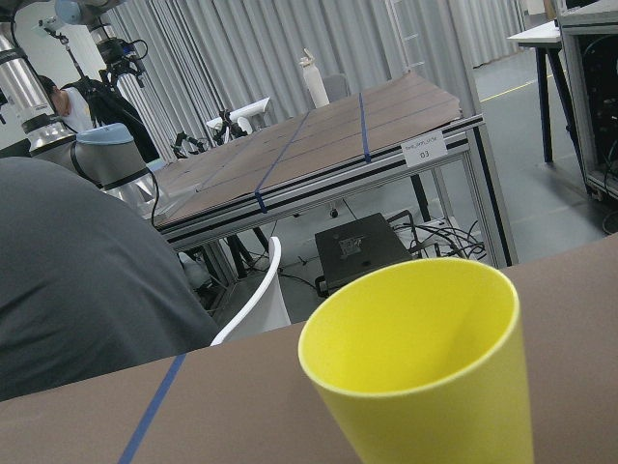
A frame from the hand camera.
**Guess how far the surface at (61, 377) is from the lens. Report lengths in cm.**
57 centimeters.

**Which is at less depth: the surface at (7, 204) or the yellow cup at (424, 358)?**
The yellow cup at (424, 358).

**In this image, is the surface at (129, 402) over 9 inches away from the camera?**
Yes.

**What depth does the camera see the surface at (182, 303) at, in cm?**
77 centimeters.

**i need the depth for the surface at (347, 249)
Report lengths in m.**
1.69 meters.

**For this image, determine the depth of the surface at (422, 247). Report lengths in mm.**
1633 millimeters.

